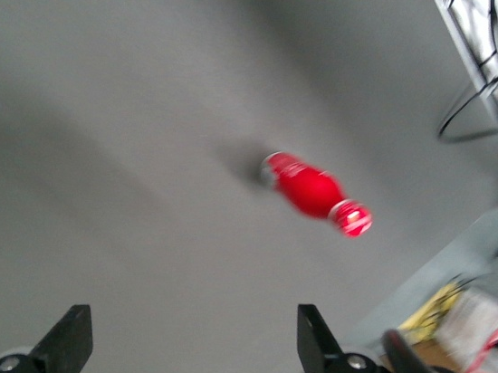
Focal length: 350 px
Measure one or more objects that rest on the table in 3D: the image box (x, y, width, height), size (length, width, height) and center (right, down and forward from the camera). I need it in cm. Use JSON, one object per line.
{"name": "red bottle", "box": [261, 152, 111, 86], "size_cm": [4.8, 4.4, 17.8], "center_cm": [5.9, 0.0, 39.9]}

